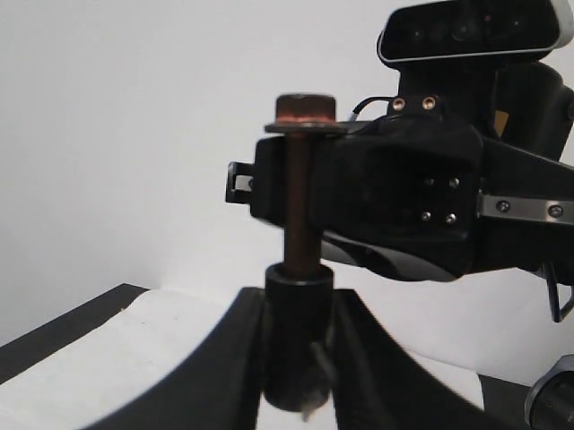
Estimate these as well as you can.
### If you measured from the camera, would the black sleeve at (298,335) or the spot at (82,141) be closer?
the black sleeve at (298,335)

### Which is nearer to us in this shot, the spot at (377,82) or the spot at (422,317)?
the spot at (377,82)

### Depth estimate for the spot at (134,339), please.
67.6 cm

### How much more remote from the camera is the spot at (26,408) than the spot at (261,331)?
41.5 cm

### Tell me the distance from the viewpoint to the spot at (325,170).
10.4 cm

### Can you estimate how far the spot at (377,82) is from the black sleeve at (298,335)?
52.3 cm

